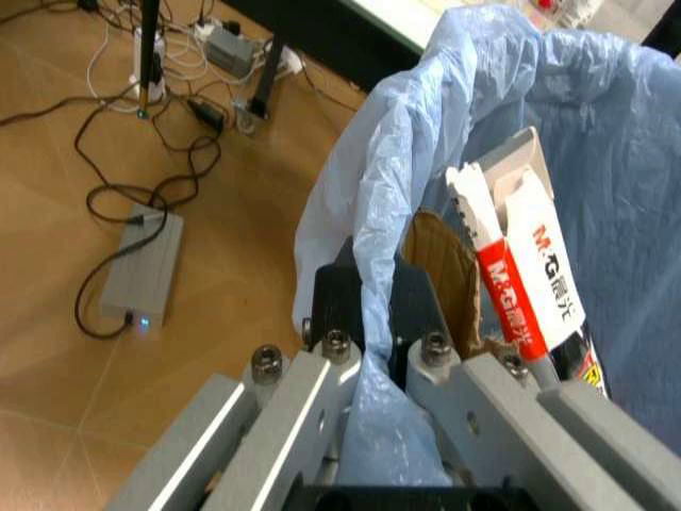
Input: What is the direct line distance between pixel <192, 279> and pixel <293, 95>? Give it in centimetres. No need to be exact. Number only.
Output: 95
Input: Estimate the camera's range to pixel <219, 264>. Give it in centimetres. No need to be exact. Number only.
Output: 102
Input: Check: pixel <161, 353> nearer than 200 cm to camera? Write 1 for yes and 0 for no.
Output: 1
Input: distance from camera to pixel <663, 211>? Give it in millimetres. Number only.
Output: 160
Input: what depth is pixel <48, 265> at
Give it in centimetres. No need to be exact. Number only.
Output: 81
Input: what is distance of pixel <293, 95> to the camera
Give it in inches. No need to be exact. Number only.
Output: 65
